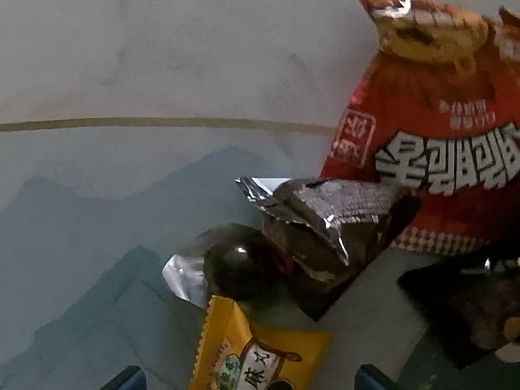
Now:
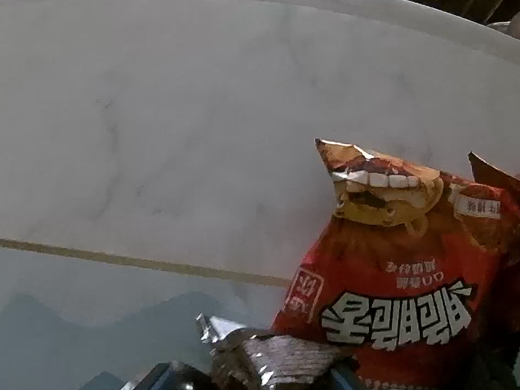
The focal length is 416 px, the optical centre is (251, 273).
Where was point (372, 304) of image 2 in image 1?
[427, 145]
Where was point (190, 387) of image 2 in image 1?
[242, 250]
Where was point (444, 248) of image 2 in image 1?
[493, 90]
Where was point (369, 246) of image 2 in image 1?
[419, 84]
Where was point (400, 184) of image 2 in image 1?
[446, 22]
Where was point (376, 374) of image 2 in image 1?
[433, 224]
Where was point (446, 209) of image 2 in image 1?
[492, 51]
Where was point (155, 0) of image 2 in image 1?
out of view
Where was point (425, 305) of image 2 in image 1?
[480, 146]
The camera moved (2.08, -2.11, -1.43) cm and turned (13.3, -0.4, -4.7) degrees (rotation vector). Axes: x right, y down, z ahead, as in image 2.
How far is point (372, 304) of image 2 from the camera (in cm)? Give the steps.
Match in image 1: (427, 145)
Lens distortion: too large to triangulate
Depth ~ 15.8 cm
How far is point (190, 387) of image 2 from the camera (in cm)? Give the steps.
Match in image 1: (242, 250)
Lens distortion: small
Without the rotation = (242, 250) rotated by (-13.3, 0.4, 4.7) degrees = (243, 347)
Shift in x = 243 - 190 = 53 px
Pixels from centre = 243 - 251 = -8 px
Depth = (focal length * move right - pixels from centre * move ahead) / shift = (416 * 2.08 - (-8) * (-1.43)) / 53 = (865.28 - 11.44) / 53 = 853.84 / 53 = 16.1 cm
